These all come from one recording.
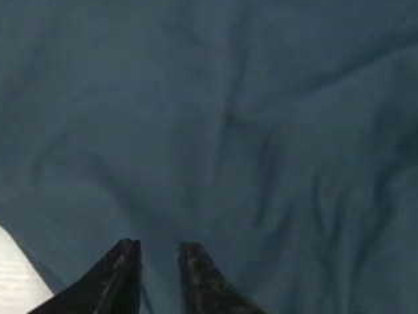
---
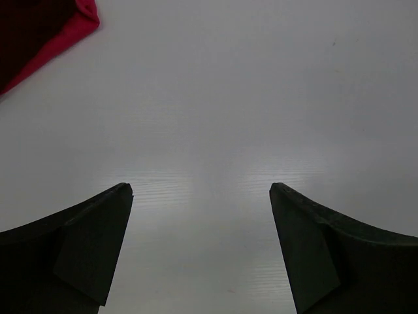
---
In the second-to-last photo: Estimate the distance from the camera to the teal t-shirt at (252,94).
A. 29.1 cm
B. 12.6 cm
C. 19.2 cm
A
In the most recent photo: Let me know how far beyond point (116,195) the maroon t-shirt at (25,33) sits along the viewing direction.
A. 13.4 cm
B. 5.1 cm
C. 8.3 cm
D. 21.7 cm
D
